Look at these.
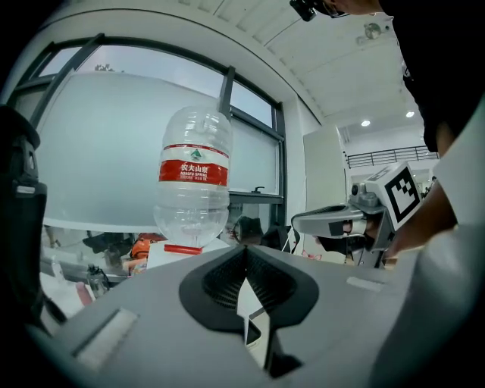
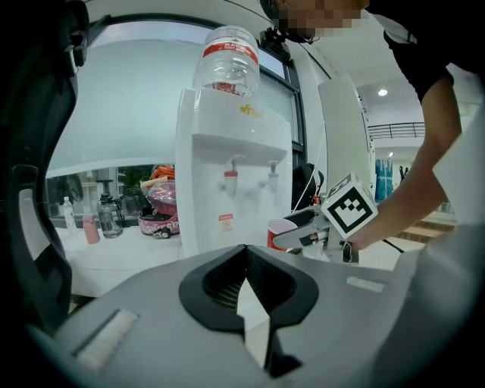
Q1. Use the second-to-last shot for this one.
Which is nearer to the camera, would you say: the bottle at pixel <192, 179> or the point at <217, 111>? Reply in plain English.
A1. Between the point at <217, 111> and the bottle at pixel <192, 179>, the nearer to the camera turns out to be the bottle at pixel <192, 179>.

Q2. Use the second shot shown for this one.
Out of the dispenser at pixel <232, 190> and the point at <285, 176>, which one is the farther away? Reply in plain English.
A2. Seen from the camera, of the dispenser at pixel <232, 190> and the point at <285, 176> the further one is the point at <285, 176>.

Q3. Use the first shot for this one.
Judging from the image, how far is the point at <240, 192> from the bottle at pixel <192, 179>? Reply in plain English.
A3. From the point at <240, 192> to the bottle at pixel <192, 179> it is 71.1 centimetres.

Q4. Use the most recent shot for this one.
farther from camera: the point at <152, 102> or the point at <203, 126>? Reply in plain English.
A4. Of the point at <152, 102> and the point at <203, 126>, the one with the larger depth is the point at <152, 102>.

